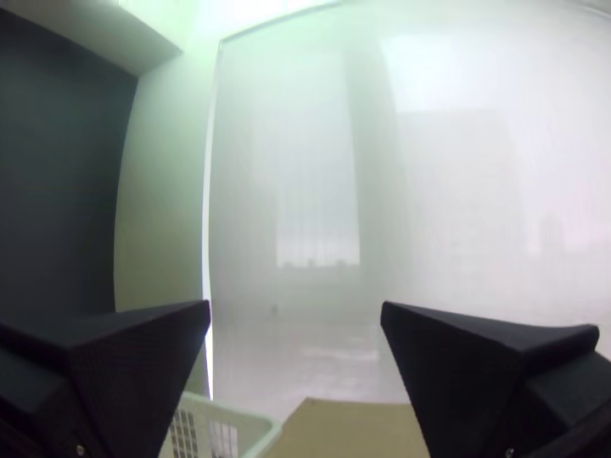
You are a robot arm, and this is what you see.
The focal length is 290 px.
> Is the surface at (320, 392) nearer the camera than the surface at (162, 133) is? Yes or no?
yes
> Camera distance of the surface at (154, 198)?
The depth is 102.2 cm.
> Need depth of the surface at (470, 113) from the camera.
I'd estimate 64.8 cm.
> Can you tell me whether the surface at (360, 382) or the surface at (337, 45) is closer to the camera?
Looks like the surface at (360, 382).
